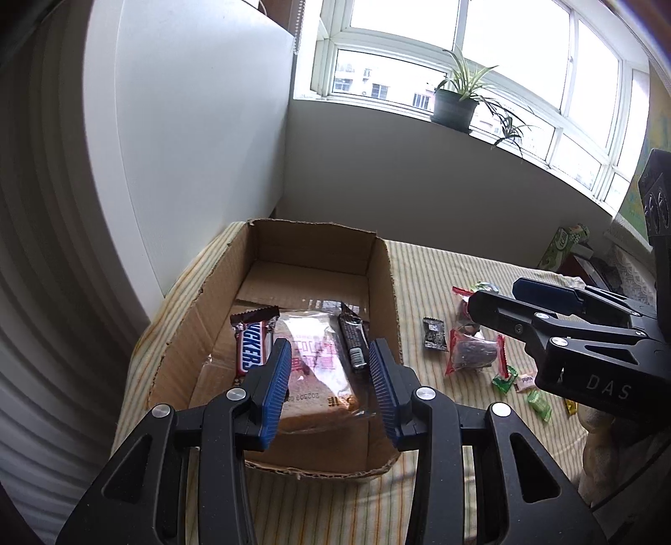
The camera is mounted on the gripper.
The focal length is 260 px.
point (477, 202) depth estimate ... 754 mm.
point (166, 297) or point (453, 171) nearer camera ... Point (166, 297).
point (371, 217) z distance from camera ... 837 mm.
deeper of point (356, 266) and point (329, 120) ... Point (329, 120).
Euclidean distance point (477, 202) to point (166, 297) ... 898 mm.
